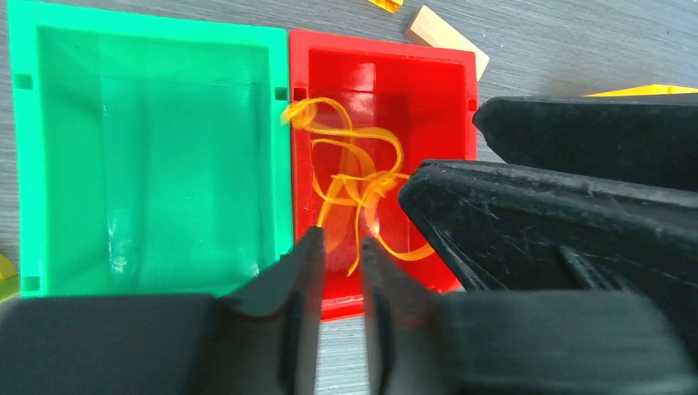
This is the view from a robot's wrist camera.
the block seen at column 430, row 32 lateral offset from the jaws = Right: 7.0 cm.
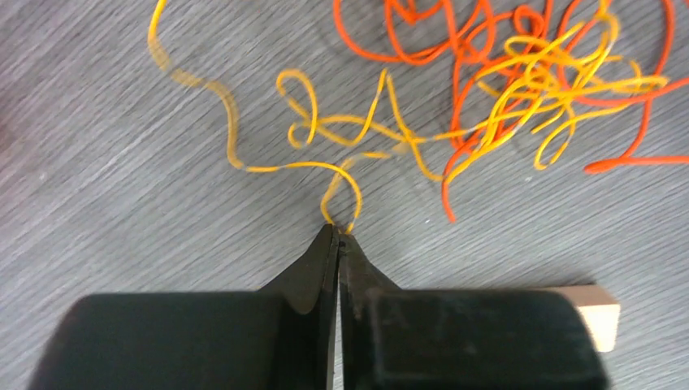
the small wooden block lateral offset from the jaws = Right: 10.6 cm.
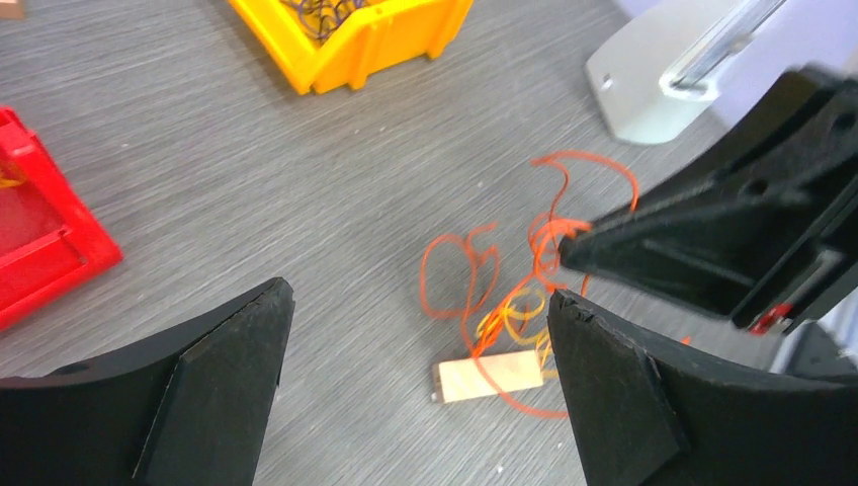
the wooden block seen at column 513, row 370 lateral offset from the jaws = Right: 6.0 cm.
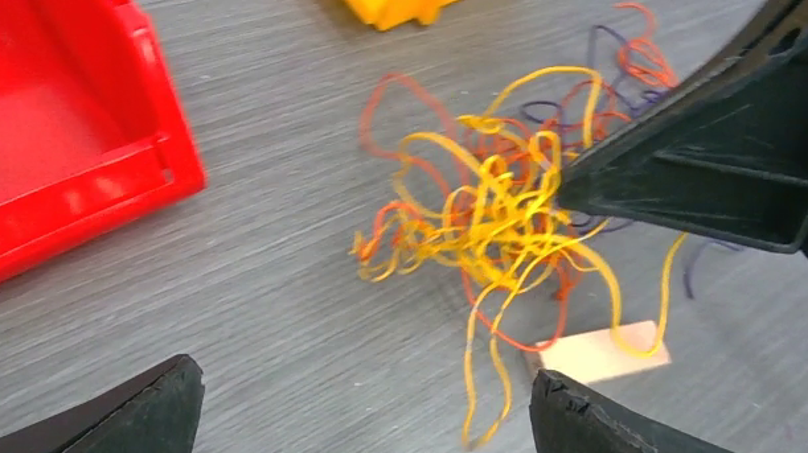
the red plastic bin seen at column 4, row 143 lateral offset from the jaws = Left: 16.9 cm.
